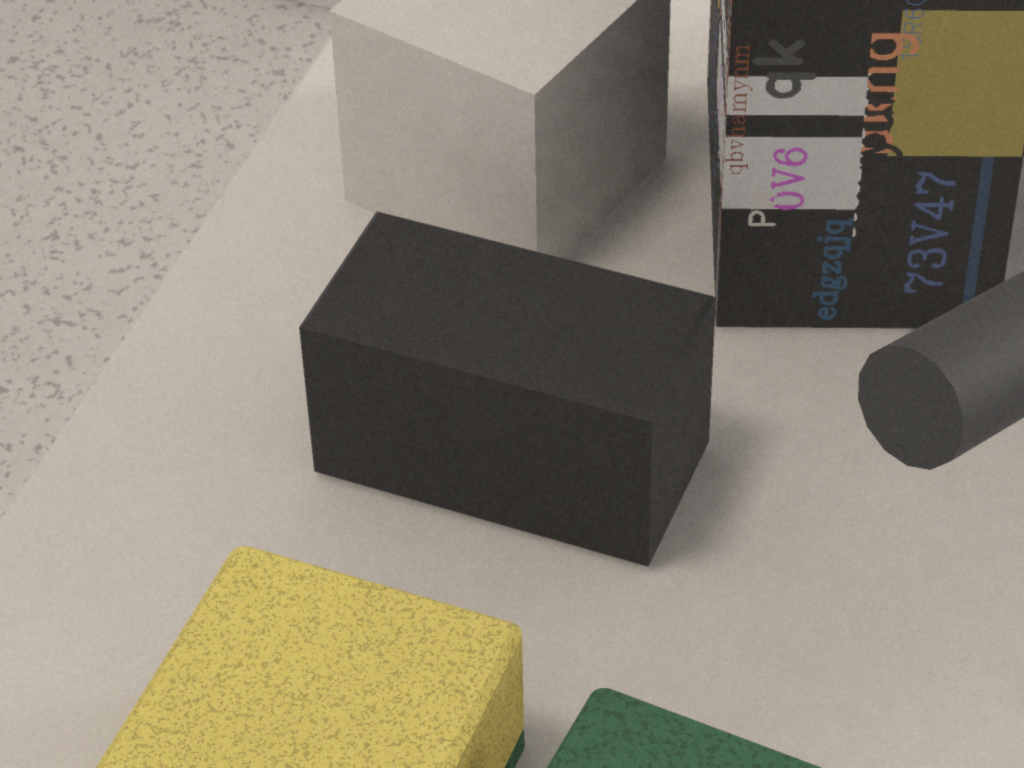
how far is it the block @ (510, 385) to the cube @ (501, 111)
Report lengths in cm. Format: JSON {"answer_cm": 8.9}
how far between the spot at (434, 654) and the spot at (294, 70)
Report lengths in cm. Format: JSON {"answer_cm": 176.1}
I need to know which of the spot at (408, 705) and the cube @ (501, 111) is farther from the camera. Format: JSON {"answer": "cube @ (501, 111)"}
How far is the spot at (1012, 5) to the spot at (408, 705) in cm? Format: JSON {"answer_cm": 20.3}
depth of the spot at (294, 70)
Report lengths in cm. Format: JSON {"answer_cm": 223.4}
Next, the distance between the spot at (476, 154) and the spot at (571, 389). Report lengths in cm. Format: JSON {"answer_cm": 10.0}
distance from camera to the block @ (510, 385) in cm? Format: JSON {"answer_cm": 55.5}
what is distance of the spot at (193, 322) to the camera
Report lengths in cm. Format: JSON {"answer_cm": 64.0}
